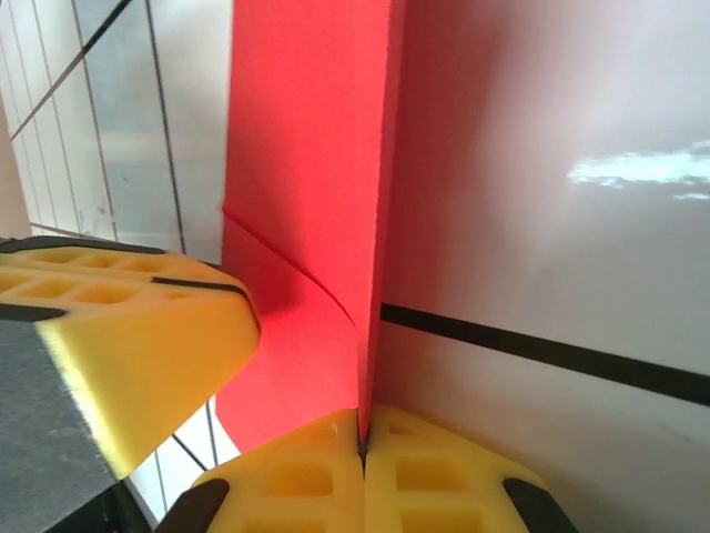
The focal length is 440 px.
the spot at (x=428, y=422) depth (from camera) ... 3.2 inches
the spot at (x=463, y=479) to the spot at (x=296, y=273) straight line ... 2.5 inches
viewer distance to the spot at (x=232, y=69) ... 4.6 inches
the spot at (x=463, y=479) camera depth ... 2.6 inches
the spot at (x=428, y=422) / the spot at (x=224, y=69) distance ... 4.2 inches
